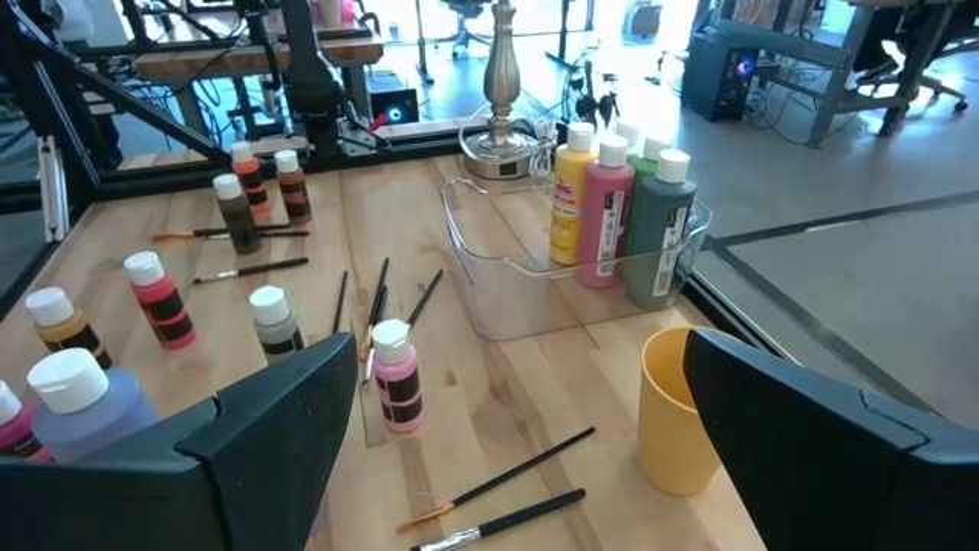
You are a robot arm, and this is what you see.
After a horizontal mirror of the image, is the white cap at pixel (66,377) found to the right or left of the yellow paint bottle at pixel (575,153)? right
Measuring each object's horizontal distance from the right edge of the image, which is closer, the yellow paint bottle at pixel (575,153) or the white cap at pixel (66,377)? the yellow paint bottle
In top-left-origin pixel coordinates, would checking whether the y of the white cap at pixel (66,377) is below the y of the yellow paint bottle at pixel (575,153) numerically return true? no
